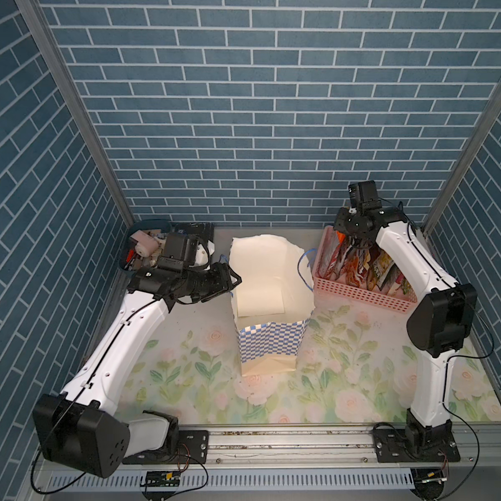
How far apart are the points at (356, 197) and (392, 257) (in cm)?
18.3
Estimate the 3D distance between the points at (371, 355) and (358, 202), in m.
0.466
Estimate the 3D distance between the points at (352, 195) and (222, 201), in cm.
57.7
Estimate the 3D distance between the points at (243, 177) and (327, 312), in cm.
54.8
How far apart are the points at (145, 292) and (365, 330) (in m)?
0.702
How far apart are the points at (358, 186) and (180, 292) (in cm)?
47.6
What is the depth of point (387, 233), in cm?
64.2
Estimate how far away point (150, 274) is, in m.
0.537
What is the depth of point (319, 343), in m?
0.930
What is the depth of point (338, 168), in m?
1.067
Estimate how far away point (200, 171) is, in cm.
107.9
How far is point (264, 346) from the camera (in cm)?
75.6
